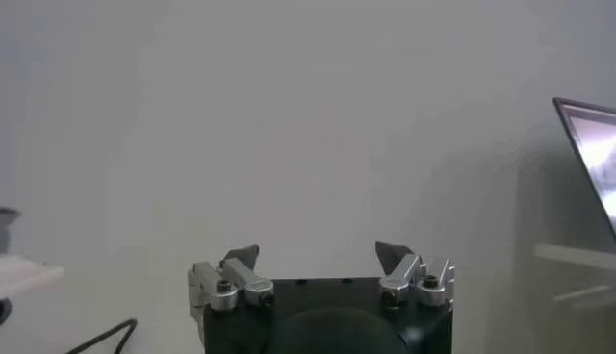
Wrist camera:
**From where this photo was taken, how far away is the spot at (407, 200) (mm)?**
Roughly 557 mm from the viewpoint.

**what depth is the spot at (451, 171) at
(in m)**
The spot at (451, 171) sits about 0.575 m away.

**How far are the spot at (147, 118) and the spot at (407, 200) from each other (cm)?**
Estimated: 45.0 cm.

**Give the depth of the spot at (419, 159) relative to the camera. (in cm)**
It's 56.5 cm away.

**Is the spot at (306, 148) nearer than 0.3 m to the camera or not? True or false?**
False.

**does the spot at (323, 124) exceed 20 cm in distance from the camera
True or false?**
True.

